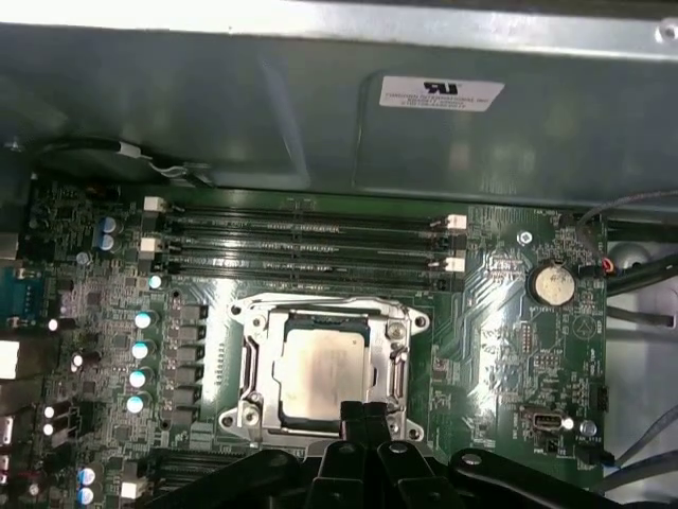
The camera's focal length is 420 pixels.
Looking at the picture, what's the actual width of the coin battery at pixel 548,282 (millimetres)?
24 millimetres
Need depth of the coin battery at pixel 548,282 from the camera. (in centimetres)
20.9 centimetres
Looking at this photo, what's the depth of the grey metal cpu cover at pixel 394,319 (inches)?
8.2 inches
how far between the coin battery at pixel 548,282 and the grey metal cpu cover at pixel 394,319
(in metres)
0.079 metres
